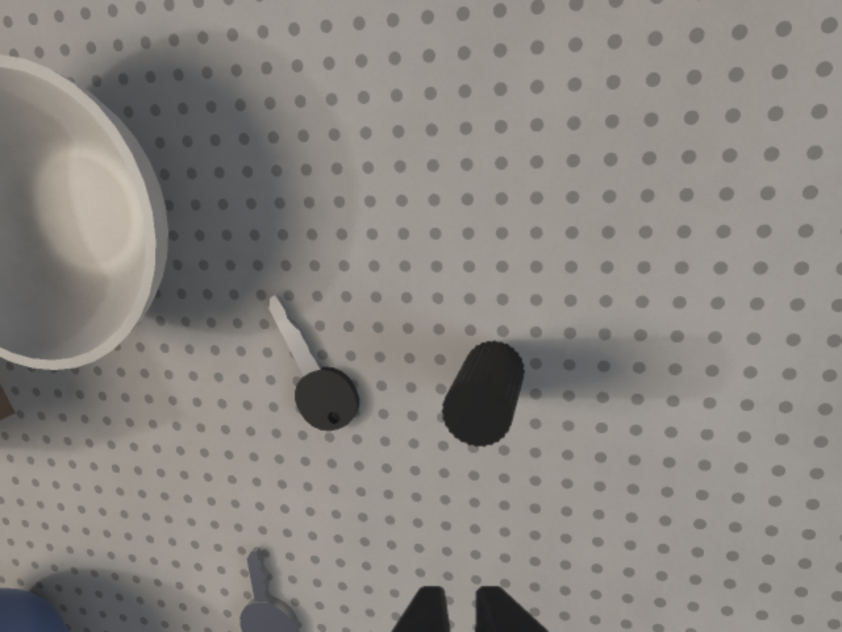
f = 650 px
Given the gripper's current pointing direction, how far ahead of the fingertips is the key at (263, 603)?
11.5cm
up or down in the cam view to aim at the key at (317, 379)
up
How far do you have to raise or lower the gripper, in its own frame, to point straight at the bowl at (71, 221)?
8.0cm up
How far is the cap beyond where the jaws currently end, along the gripper axis?
4.2cm
